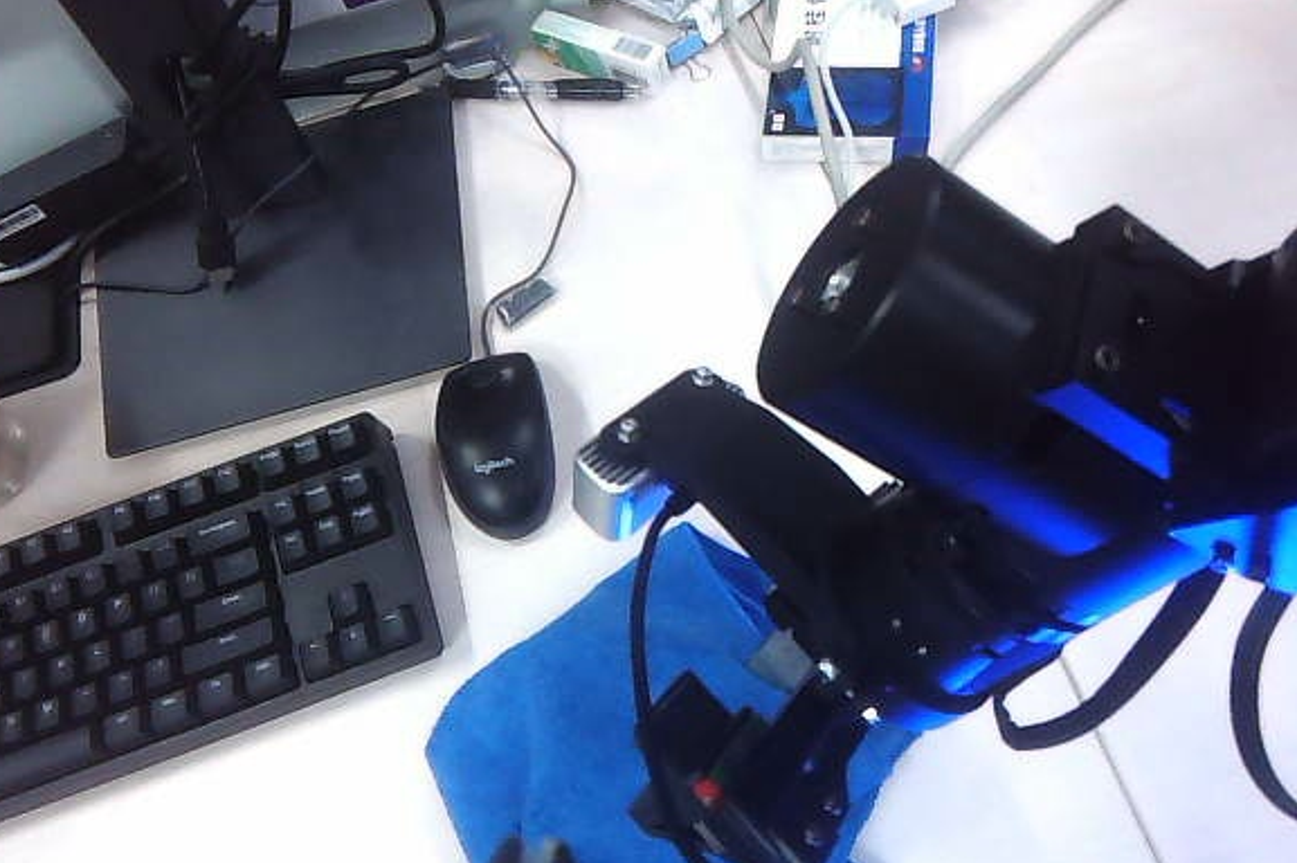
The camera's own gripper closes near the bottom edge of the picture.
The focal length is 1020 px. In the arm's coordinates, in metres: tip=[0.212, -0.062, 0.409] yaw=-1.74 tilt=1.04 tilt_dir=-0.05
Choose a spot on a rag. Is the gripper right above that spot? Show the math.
Rag: at (572, 736)
Spot straight below the gripper: below the picture
Offset right in the picture ~ -0.089 m
Offset up in the picture ~ 0.105 m
Picture right, in the arm's axes = (cos(yaw), sin(yaw)) = (cos(-1.74), sin(-1.74)) = (-0.168, -0.986)
Picture up, in the arm's axes = (-sin(yaw), cos(yaw)) = (0.986, -0.168)
Move = offset right * picture right + offset up * picture up = -0.089 * (-0.168, -0.986) + 0.105 * (0.986, -0.168) = (0.118, 0.070) m
New position = tip + move = (0.212, -0.062) + (0.118, 0.070) = (0.330, 0.008) m
Distance to move = sqrt(0.118**2 + 0.070**2) = 0.137 m
Lined up (within 0.02 m)? 0.137 >= 0.02, so no
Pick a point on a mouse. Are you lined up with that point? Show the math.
Mouse: at (493, 443)
Spot straight below the gripper: below the picture
Offset right in the picture ~ -0.134 m
Offset up in the picture ~ 0.252 m
Picture right, in the arm's axes = (cos(yaw), sin(yaw)) = (cos(-1.74), sin(-1.74)) = (-0.168, -0.986)
Picture up, in the arm's axes = (-sin(yaw), cos(yaw)) = (0.986, -0.168)
Move = offset right * picture right + offset up * picture up = -0.134 * (-0.168, -0.986) + 0.252 * (0.986, -0.168) = (0.271, 0.090) m
New position = tip + move = (0.212, -0.062) + (0.271, 0.090) = (0.483, 0.028) m
Distance to move = sqrt(0.271**2 + 0.090**2) = 0.286 m
Lined up (within 0.02 m)? 0.286 >= 0.02, so no
